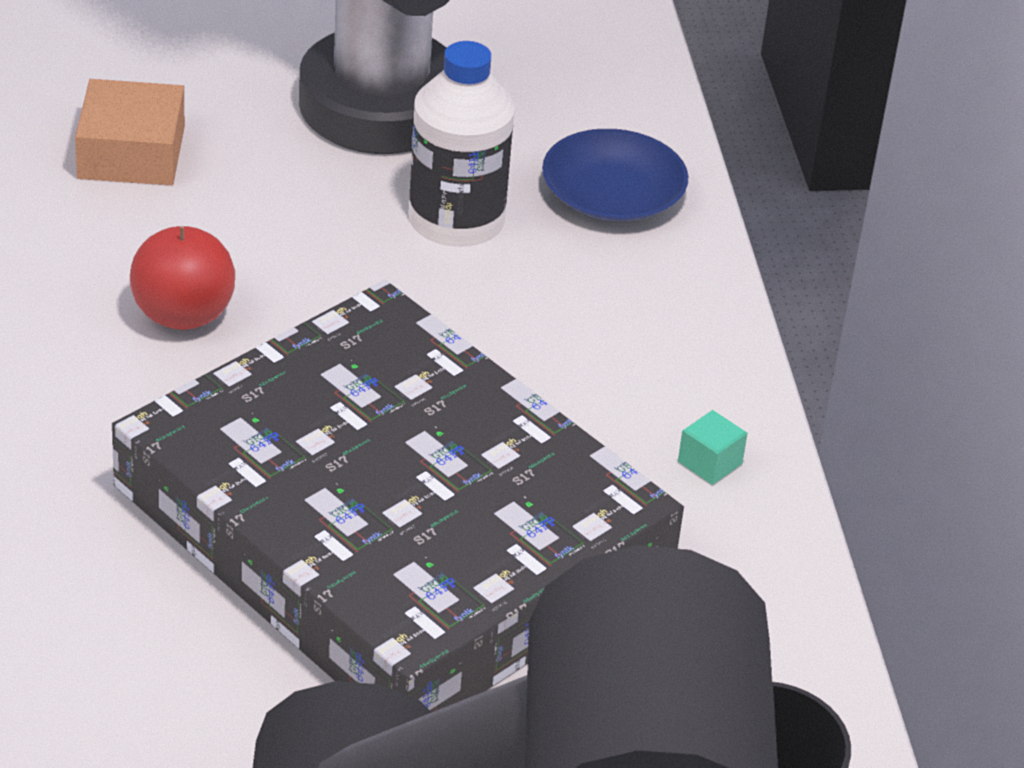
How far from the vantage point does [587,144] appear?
190.1cm

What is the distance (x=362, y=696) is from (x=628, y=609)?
31.8 cm

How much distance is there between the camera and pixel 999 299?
2163 mm

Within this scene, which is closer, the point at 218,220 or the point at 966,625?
the point at 218,220

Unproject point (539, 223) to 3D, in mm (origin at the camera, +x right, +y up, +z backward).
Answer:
(18, 108, -1852)

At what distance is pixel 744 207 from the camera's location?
304.4cm

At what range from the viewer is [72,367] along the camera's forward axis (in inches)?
67.39

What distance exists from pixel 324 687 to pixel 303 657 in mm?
153

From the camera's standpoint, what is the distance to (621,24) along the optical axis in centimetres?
203.6

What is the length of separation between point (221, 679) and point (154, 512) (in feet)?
0.427

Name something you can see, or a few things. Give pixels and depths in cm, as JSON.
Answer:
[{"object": "bottle", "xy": [461, 151], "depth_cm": 177.5}, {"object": "bowl", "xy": [615, 174], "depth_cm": 189.2}]

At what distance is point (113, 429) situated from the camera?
1.603m

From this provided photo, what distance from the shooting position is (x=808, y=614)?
1596 mm

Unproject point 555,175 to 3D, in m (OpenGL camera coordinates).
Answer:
(0.030, 0.142, -1.875)

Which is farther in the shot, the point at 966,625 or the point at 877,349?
the point at 877,349

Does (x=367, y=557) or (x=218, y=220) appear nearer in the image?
(x=367, y=557)

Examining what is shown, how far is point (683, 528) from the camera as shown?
64.66 inches

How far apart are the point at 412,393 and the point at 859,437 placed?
1.017 meters
